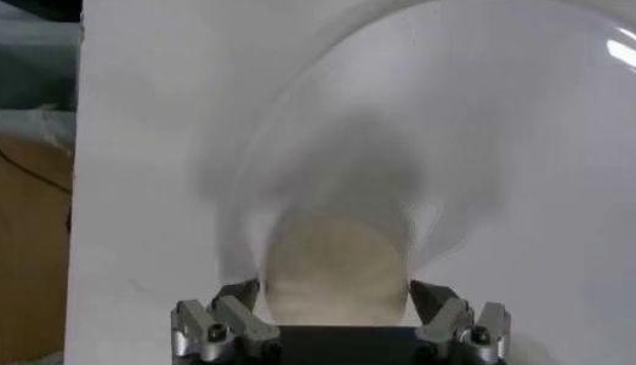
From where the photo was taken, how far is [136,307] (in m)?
0.246

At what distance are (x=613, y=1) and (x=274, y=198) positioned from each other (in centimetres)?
24.1

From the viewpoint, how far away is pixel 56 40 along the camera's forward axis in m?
0.757

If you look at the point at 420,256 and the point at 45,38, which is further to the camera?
the point at 45,38

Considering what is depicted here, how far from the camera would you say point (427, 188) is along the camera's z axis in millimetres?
245

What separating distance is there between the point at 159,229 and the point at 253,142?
0.081m

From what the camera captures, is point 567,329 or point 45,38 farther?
point 45,38

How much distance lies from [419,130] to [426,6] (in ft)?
0.234

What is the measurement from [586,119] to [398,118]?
11.5cm

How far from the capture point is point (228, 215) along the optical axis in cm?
24.5

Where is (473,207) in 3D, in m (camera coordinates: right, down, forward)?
(0.096, 0.016, 0.245)

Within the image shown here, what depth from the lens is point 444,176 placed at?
24.5 cm

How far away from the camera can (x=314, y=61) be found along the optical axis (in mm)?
249

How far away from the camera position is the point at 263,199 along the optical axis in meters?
0.242

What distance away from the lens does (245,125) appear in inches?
9.79

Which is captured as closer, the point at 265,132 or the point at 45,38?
the point at 265,132

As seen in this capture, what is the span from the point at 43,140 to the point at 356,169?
32.13 inches

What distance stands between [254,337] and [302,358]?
2.0cm

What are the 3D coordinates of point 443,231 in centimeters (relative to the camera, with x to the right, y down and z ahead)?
(7.8, 3.0, 24.5)

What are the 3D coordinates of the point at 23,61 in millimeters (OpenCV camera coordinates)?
(-567, -233, 763)

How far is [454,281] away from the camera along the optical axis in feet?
0.801
